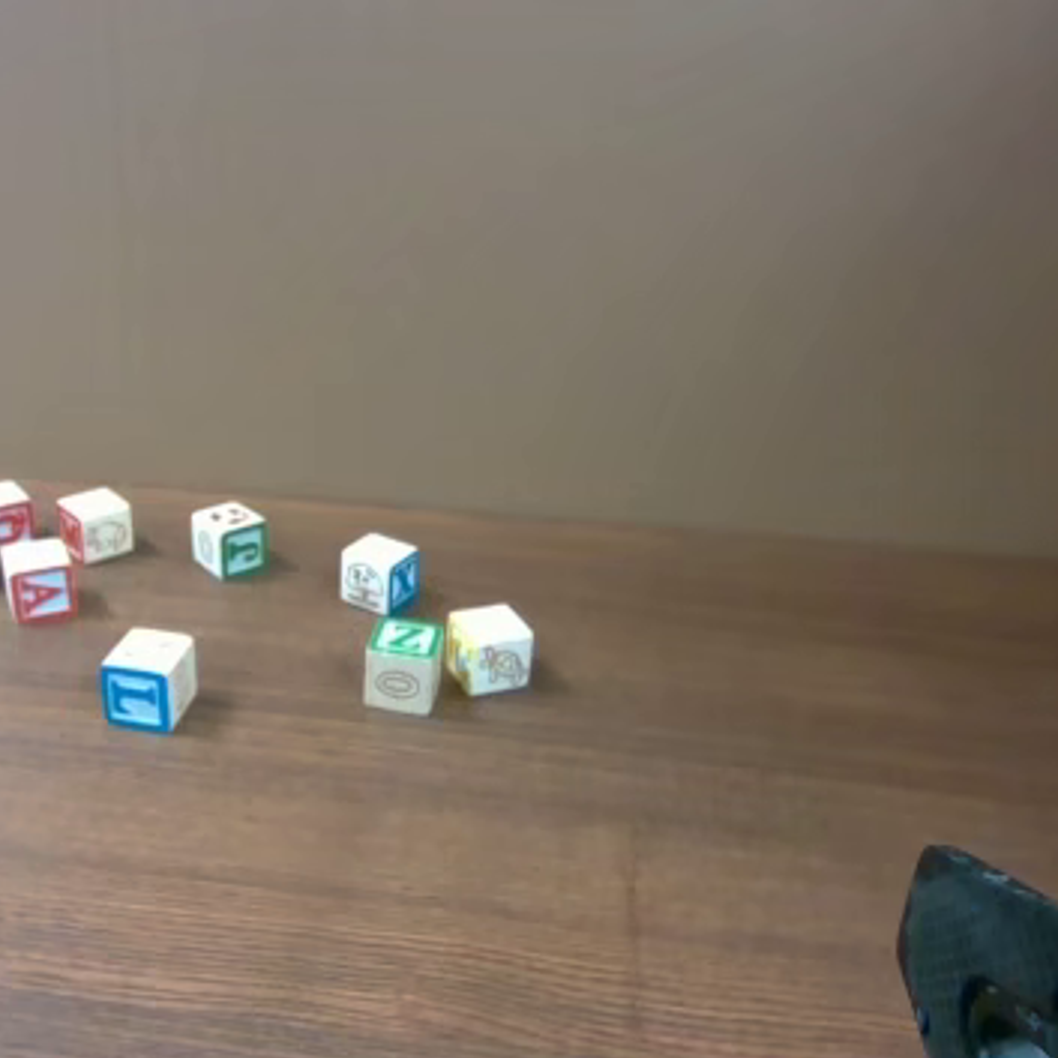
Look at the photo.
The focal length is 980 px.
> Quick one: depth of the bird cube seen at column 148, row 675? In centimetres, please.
40.4 centimetres
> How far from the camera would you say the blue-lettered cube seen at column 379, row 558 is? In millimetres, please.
508 millimetres
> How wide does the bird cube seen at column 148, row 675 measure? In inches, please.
1.6 inches
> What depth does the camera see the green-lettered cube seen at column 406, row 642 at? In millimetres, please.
433 millimetres
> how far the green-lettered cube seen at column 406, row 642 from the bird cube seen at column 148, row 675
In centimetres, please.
11.1 centimetres
